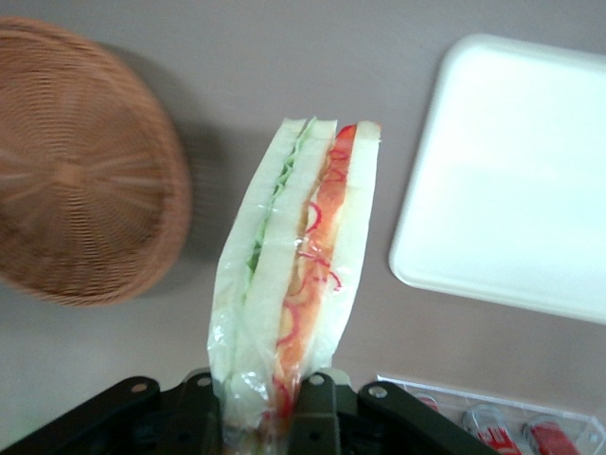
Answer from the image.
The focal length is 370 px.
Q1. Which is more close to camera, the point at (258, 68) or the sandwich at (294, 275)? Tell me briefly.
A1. Closer: the sandwich at (294, 275)

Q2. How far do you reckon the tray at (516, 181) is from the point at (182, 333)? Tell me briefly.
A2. Close to 44.6 centimeters.

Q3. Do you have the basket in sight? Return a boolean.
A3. true

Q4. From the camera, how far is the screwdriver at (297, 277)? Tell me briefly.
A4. I can't tell, because I don't see any screwdriver.

